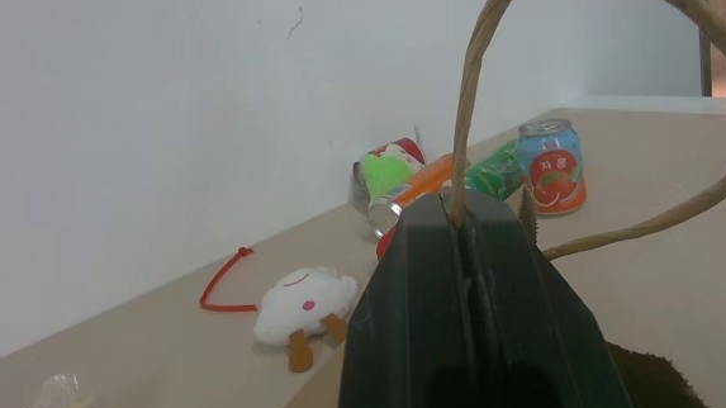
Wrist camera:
length of the white plush at pixel (311, 294) (mm) ... 87
